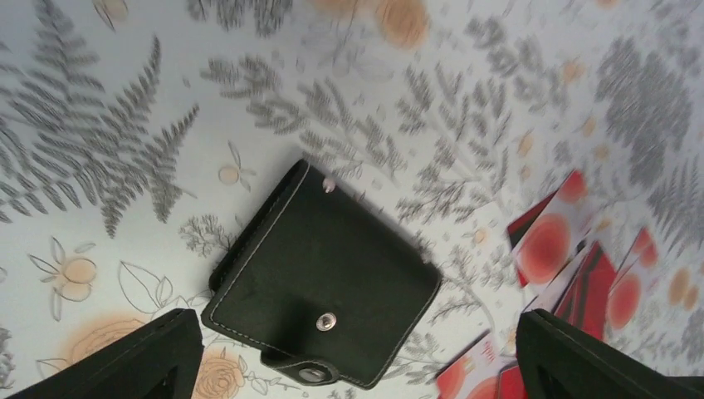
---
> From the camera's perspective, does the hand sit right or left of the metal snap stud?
right
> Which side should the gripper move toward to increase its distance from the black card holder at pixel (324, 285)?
right
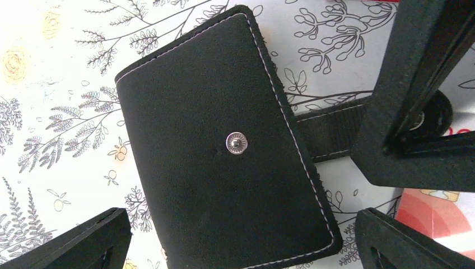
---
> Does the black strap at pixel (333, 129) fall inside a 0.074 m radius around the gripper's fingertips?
yes
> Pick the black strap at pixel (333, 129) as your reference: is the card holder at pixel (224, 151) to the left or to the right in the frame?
left
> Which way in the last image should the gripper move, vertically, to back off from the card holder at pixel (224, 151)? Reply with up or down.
down
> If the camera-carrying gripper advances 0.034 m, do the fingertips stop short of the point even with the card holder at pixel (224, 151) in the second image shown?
no
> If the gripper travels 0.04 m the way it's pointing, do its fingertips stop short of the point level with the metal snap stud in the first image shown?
yes
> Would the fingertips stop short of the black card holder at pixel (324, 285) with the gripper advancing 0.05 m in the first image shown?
yes
